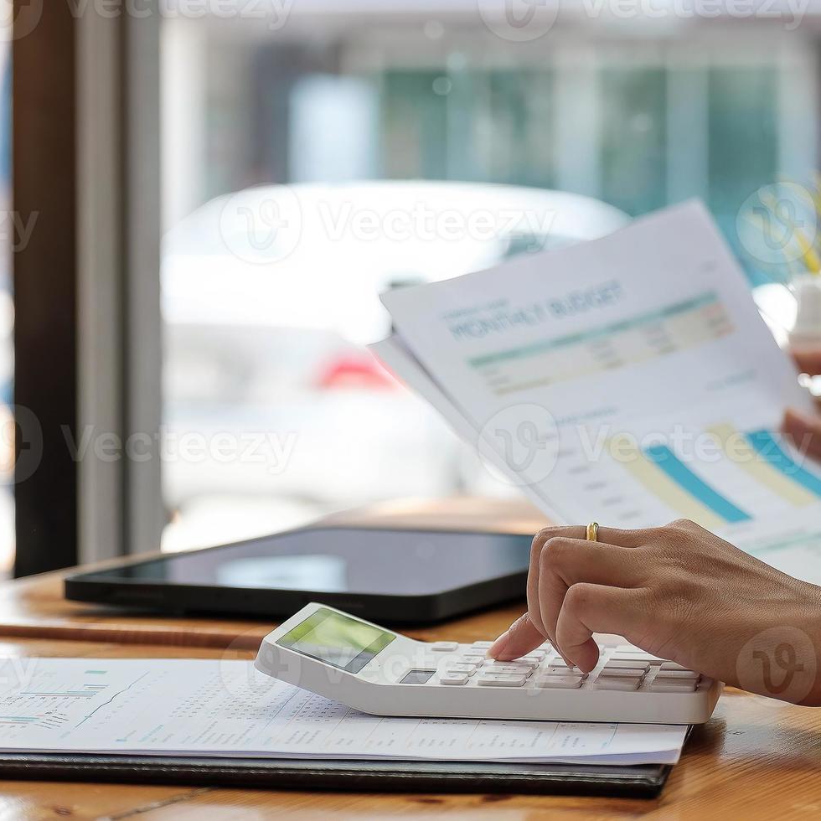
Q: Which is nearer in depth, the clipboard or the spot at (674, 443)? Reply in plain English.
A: The clipboard is closer.
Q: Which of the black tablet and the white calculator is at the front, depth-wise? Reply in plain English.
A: Closer: the white calculator
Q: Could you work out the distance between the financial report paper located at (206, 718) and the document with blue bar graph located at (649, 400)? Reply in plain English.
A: I'd say 35.5cm.
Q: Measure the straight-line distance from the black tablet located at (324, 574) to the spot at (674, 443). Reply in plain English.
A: Looks like 17.0cm.
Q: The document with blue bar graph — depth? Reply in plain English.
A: Somewhere near 95.1cm.
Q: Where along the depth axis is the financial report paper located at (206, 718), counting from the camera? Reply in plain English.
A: Around 65.7cm.
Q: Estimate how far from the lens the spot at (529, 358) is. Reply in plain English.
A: I'd say 93.1cm.
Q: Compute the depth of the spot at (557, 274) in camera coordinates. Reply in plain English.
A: It's about 98.0cm away.
